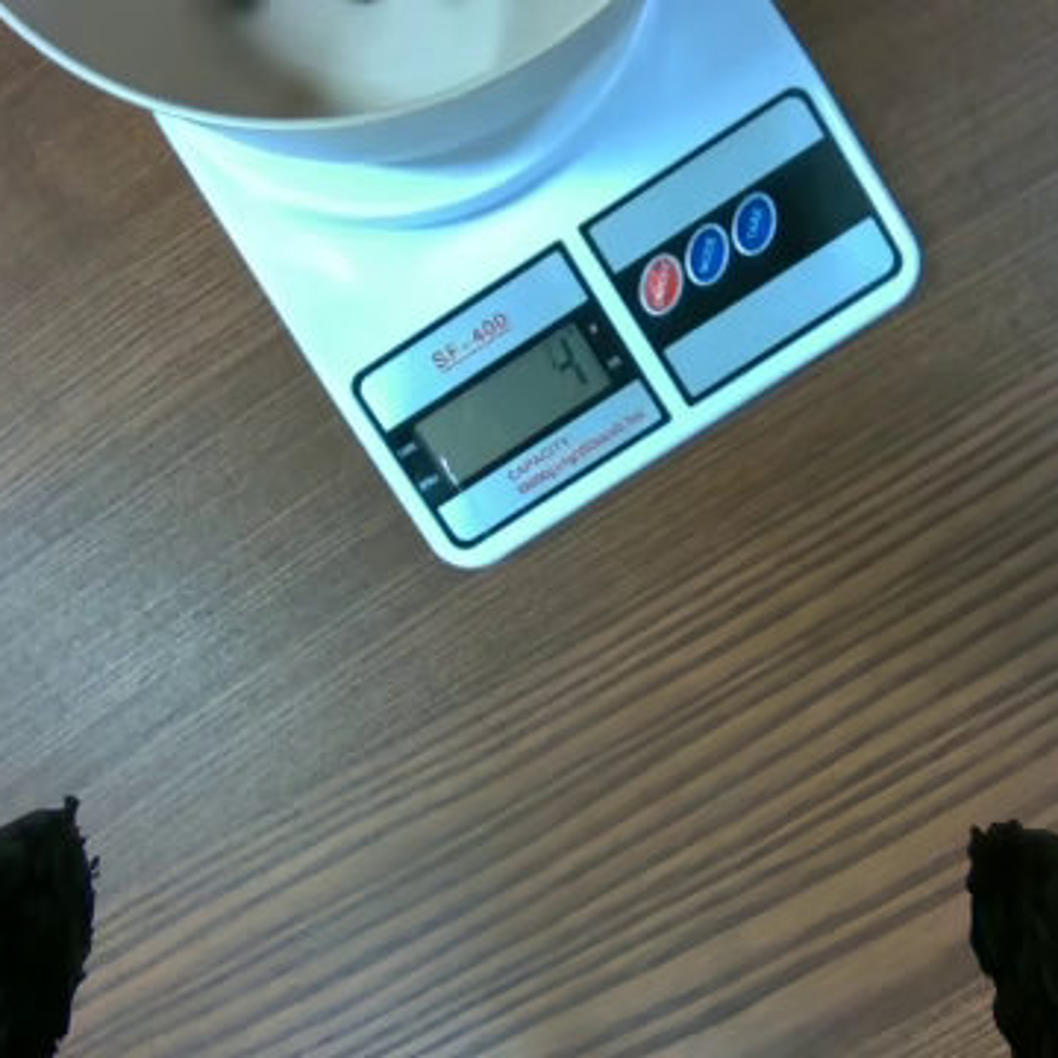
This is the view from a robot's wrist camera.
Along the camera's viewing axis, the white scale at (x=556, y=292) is 25.2 cm out.
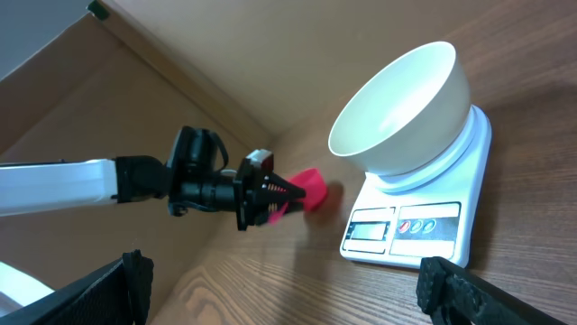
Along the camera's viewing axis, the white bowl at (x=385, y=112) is 40.3 cm out.
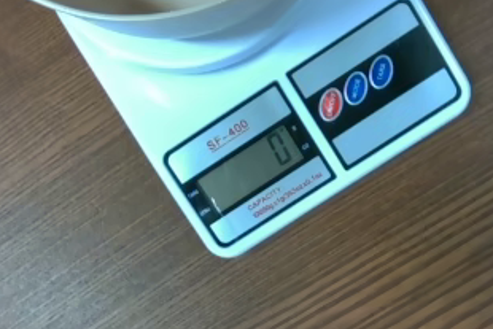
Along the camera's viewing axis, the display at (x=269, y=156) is 25.5 cm out.
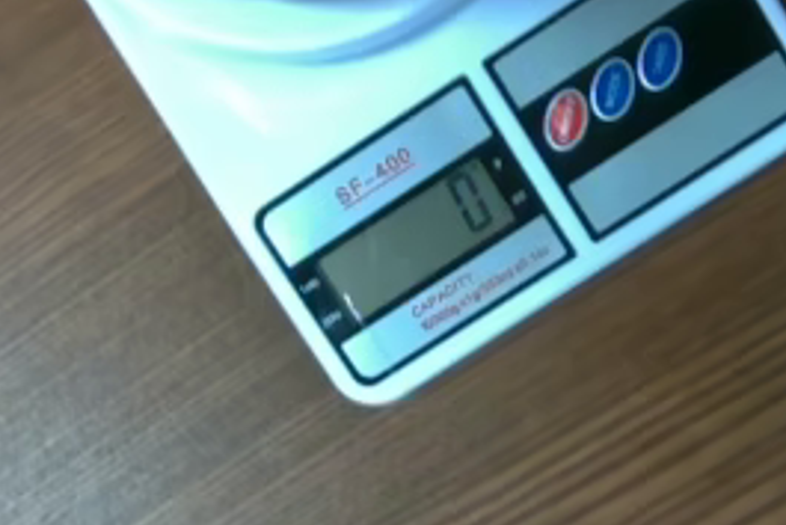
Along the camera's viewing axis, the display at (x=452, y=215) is 25.5 cm out.
